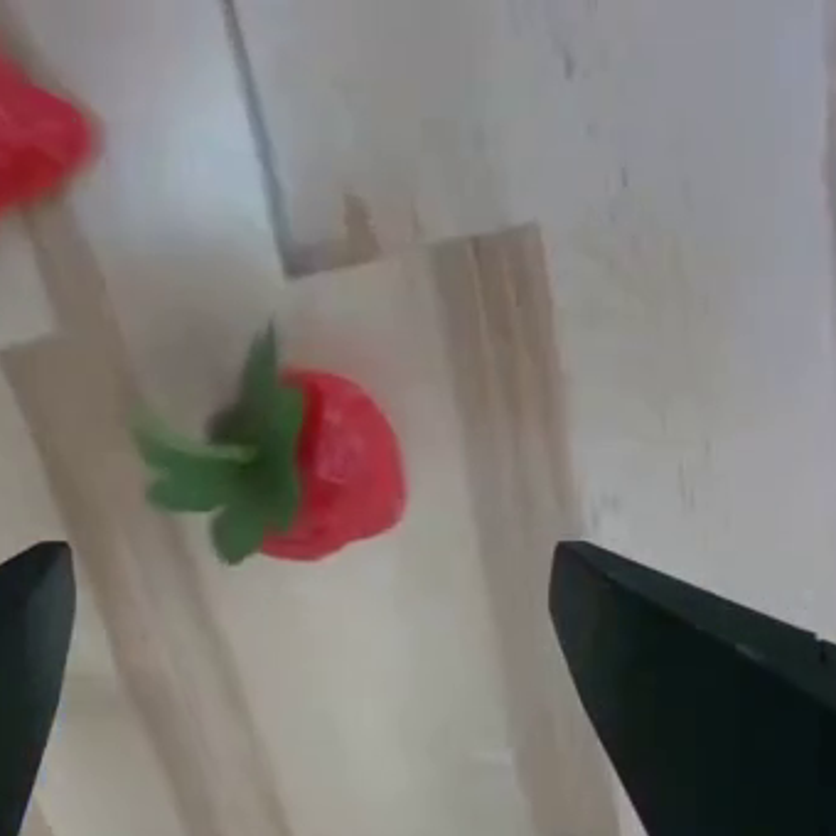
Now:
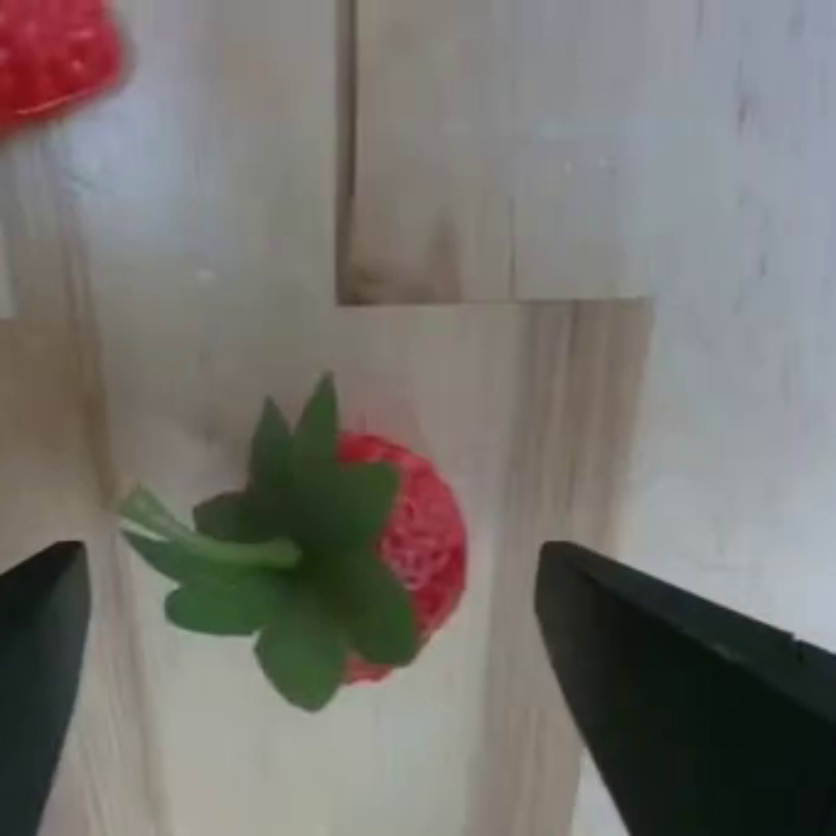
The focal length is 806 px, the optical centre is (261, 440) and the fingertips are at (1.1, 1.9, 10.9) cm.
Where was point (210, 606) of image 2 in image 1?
[188, 489]
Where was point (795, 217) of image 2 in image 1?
[640, 135]
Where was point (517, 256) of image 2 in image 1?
[416, 214]
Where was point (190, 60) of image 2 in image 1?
[146, 120]
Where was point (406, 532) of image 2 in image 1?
[333, 439]
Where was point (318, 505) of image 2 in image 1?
[266, 418]
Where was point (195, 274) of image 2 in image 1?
[177, 275]
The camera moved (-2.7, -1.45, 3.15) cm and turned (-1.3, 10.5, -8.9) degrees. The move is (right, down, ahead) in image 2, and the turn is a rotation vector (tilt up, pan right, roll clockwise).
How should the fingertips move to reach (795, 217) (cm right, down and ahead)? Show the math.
Same point in image 1: (640, 135)
Lens distortion: small
Without the rotation = (640, 135) rotated by (1.3, -10.5, 8.9) degrees = (515, 184)
Shift in x = 515 − 795 = -280 px
Pixels from centre = 515 − 261 = 254 px
Depth = (focal length × move right − pixels from centre × move ahead) ÷ shift = (806 × (-2.7) − 254 × 3.15) ÷ (-280) = (-2176.2 − 800.1) ÷ (-280) = -2976.3 ÷ (-280) = 10.6 cm
Right of the camera = (x − centre x) × depth ÷ focal length = (795 − 261) × 10.6 ÷ 806 = 7.0 cm
Down from the camera = (y − centre y) × depth ÷ focal length = (217 − 440) × 10.6 ÷ 806 = -2.9 cm
From the fingertips = (right, down, depth) − fingertips = (7.0, -2.9, 10.6) − (1.1, 1.9, 10.9) = (5.9, -4.8, -0.3) cm
If I closed now, would that point be between the fingertips? no
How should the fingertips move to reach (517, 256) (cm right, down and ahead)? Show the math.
Same point in image 1: (416, 214)
Lens distortion: small
Without the rotation = (416, 214) rotated by (1.3, -10.5, 8.9) degrees = (301, 214)
Shift in x = 301 − 517 = -216 px
Pixels from centre = 301 − 261 = 40 px
Depth = (focal length × move right − pixels from centre × move ahead) ÷ shift = (806 × (-2.7) − 40 × 3.15) ÷ (-216) = (-2176.2 − 126) ÷ (-216) = -2302.2 ÷ (-216) = 10.7 cm
Right of the camera = (x − centre x) × depth ÷ focal length = (517 − 261) × 10.7 ÷ 806 = 3.4 cm
Down from the camera = (y − centre y) × depth ÷ focal length = (256 − 440) × 10.7 ÷ 806 = -2.4 cm
From the fingertips = (right, down, depth) − fingertips = (3.4, -2.4, 10.7) − (1.1, 1.9, 10.9) = (2.3, -4.3, -0.2) cm
If I closed now, would that point be between the fingertips? no
